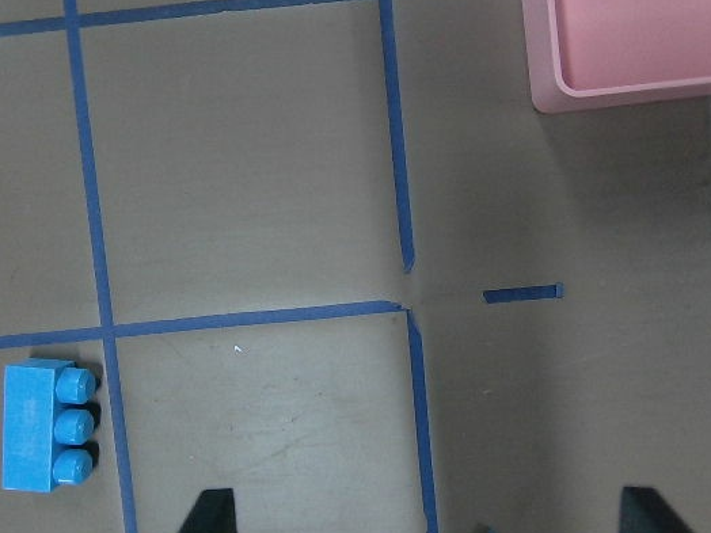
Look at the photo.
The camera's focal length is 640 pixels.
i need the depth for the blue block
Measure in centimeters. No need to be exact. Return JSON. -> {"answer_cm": 48}
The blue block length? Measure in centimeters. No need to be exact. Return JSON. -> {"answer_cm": 10}
